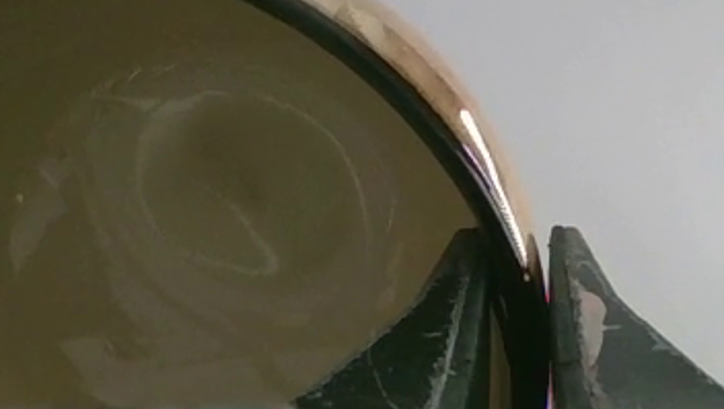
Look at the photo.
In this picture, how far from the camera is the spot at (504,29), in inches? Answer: 31.8 in.
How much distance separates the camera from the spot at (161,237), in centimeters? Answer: Its depth is about 20.5 cm.
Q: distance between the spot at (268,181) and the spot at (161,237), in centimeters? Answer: About 2.7 cm.
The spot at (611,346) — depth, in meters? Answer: Roughly 0.088 m from the viewpoint.
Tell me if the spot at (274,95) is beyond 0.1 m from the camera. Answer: Yep
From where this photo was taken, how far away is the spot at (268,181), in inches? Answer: Looks like 7.7 in.
